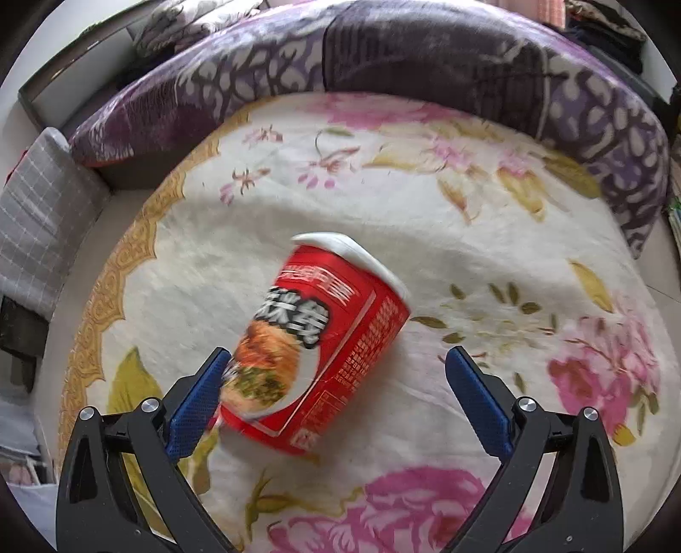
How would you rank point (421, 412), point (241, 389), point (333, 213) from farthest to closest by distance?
point (333, 213), point (421, 412), point (241, 389)

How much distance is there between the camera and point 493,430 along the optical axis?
64 mm

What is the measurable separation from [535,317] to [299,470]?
6.03 inches

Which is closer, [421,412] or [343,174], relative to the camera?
[421,412]

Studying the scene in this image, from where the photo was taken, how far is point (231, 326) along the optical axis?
5.82 inches

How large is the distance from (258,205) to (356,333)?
122mm

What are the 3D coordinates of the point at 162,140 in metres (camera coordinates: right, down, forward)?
(-0.382, -0.295, 0.407)

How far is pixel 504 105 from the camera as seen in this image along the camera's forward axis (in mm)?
199

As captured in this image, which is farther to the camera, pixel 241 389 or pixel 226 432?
pixel 226 432

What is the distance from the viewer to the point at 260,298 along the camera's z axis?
0.499 ft

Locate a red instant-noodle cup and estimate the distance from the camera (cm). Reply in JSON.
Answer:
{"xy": [316, 345], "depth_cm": 9.3}

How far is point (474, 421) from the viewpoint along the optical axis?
78 millimetres

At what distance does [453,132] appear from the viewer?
19.1 cm

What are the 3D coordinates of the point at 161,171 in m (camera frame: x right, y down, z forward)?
(-0.477, -0.284, 0.537)

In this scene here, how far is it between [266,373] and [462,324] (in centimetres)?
9.9

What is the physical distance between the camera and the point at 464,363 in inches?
3.68

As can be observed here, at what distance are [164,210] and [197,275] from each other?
4.15 inches

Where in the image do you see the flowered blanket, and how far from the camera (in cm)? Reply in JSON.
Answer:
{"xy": [468, 264], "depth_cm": 13.3}

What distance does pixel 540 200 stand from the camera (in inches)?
5.81
